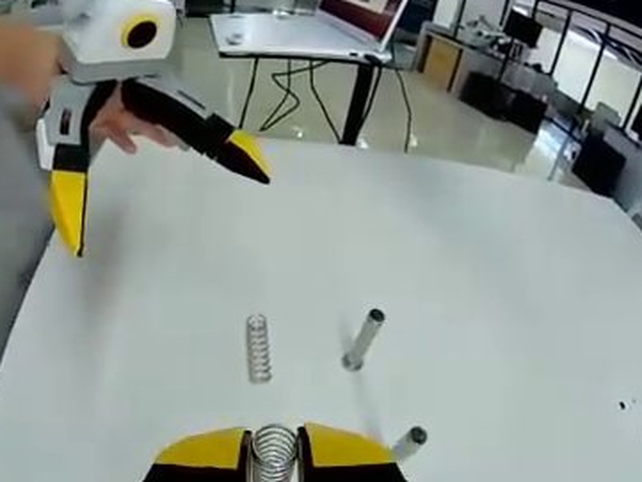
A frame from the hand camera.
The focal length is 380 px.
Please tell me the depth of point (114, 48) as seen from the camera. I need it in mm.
192
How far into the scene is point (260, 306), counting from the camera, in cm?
30.1
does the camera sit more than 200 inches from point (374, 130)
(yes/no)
No.
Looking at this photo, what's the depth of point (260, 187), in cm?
44.3
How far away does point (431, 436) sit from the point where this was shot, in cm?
24.0
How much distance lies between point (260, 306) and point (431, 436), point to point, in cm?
17.0
